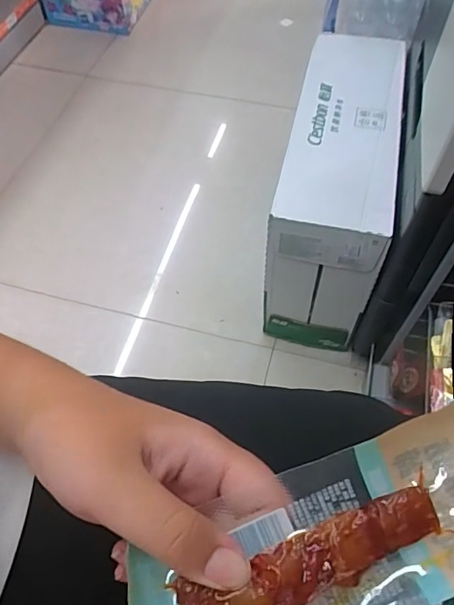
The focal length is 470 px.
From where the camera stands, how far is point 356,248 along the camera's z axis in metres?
0.726

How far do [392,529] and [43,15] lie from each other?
199.6cm

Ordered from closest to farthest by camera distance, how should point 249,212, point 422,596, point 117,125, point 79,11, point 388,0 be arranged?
point 422,596 → point 388,0 → point 249,212 → point 117,125 → point 79,11

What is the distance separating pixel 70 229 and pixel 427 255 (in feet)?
2.945

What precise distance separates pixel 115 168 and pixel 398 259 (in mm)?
950

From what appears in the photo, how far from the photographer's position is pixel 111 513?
18.0cm

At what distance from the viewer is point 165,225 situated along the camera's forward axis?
3.959ft

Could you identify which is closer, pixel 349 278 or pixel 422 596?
pixel 422 596

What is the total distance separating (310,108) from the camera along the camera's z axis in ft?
2.815

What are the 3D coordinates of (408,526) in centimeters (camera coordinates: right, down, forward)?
(7.3, 8.9, 18.9)

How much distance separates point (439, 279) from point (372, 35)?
24.45 inches

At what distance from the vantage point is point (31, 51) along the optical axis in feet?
5.283

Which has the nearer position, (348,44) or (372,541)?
(372,541)

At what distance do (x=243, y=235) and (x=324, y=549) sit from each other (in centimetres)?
98.8

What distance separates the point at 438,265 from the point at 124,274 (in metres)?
0.707

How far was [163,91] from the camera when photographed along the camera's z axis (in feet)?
4.950

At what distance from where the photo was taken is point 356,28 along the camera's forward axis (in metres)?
0.999

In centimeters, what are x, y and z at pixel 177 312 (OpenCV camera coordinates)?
(-11.2, 2.2, 106.7)

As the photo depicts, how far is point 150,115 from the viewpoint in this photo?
1.494 metres

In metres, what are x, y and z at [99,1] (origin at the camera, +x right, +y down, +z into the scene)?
(-0.423, -0.998, 1.576)

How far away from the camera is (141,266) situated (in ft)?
3.692

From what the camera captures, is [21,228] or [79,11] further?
[79,11]

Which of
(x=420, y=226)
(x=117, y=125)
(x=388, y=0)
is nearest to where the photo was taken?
(x=420, y=226)
